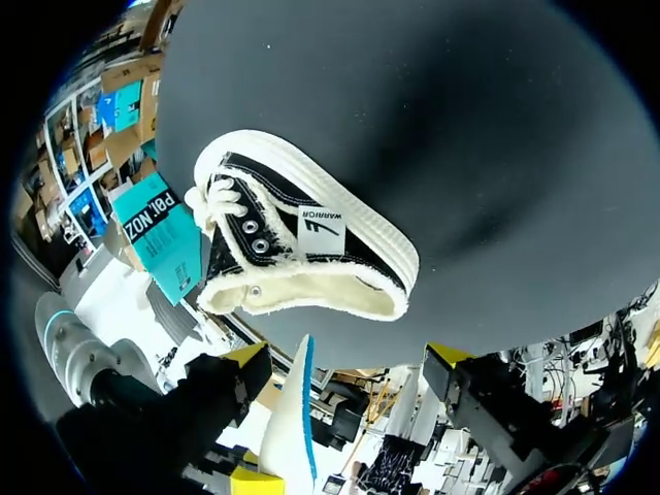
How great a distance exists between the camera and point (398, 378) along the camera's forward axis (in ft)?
7.693

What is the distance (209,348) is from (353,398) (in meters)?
1.905

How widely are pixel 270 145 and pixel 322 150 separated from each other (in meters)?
0.047

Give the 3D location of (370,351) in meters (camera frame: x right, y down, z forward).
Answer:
(0.047, 0.156, 0.360)

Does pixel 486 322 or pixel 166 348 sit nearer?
pixel 486 322

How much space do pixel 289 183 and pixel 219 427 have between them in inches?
6.38

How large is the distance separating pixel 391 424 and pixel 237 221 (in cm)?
187.1

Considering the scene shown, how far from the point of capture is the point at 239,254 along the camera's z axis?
0.124 m

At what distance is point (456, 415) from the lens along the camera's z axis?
0.199 feet

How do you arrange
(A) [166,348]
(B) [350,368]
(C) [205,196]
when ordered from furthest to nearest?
1. (A) [166,348]
2. (B) [350,368]
3. (C) [205,196]

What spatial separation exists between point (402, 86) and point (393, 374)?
2.717m

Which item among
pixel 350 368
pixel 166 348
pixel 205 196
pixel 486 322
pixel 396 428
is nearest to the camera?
pixel 205 196

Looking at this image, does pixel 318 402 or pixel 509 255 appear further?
pixel 318 402

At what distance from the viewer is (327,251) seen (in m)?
0.148

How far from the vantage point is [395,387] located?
8.593 feet

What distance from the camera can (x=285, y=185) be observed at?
0.157 m

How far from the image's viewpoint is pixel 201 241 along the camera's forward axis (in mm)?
428

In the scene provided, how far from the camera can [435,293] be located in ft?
0.672

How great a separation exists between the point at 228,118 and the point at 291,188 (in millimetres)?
139

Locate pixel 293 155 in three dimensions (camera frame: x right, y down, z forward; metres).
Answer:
(-0.044, -0.093, 0.166)

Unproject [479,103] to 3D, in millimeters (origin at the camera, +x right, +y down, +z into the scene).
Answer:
(84, -99, 87)

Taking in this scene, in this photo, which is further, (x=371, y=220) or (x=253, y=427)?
(x=253, y=427)

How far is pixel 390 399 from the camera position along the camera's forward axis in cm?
265.1
